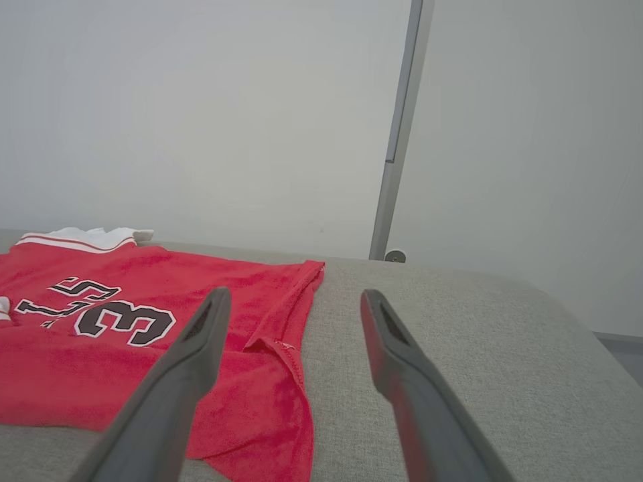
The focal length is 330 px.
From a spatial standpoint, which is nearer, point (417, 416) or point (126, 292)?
point (417, 416)

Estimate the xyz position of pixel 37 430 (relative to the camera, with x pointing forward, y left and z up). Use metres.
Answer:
(0.195, 0.189, -0.127)

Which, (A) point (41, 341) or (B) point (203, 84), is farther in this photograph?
(B) point (203, 84)

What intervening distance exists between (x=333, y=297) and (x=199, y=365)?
285mm

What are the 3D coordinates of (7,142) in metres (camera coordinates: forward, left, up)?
(0.511, 0.552, 0.174)

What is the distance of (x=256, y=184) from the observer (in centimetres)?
57.1

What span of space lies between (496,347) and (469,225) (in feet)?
1.181

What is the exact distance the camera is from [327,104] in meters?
0.517

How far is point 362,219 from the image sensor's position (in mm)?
611

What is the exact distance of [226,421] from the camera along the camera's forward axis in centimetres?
19.8

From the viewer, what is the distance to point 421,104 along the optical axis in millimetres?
545

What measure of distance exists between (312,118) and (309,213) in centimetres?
16.6

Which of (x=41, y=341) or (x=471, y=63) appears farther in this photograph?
(x=471, y=63)

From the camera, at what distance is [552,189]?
0.612 m

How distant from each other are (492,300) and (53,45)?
28.30 inches

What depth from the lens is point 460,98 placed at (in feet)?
1.777

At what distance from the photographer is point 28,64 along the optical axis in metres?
0.460

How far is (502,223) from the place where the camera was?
642mm

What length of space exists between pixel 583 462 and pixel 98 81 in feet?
2.344

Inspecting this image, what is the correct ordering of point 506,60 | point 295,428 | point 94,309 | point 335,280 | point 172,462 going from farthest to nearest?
point 506,60 → point 335,280 → point 94,309 → point 295,428 → point 172,462

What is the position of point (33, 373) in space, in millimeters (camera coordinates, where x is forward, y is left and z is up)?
(212, 208, -96)

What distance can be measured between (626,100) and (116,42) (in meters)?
0.808

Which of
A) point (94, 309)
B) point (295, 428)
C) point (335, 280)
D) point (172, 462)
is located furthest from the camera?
point (335, 280)
